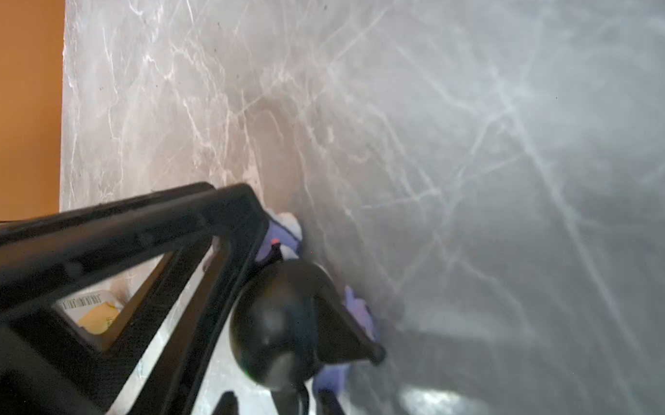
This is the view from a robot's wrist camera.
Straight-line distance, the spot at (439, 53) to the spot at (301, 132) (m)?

I get 0.048 metres.

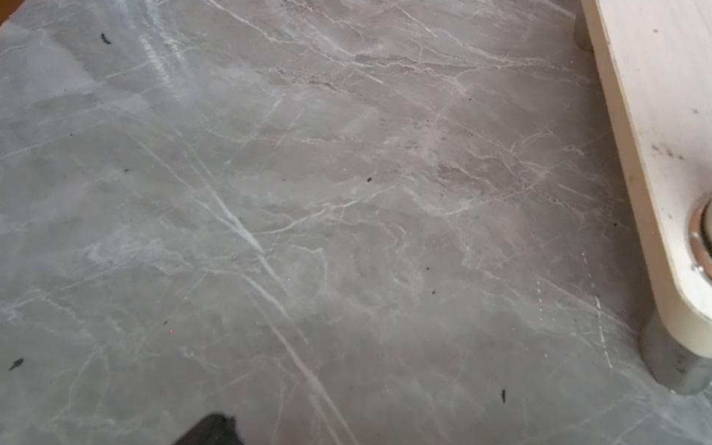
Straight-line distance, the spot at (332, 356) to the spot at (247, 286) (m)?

I get 0.044 metres.

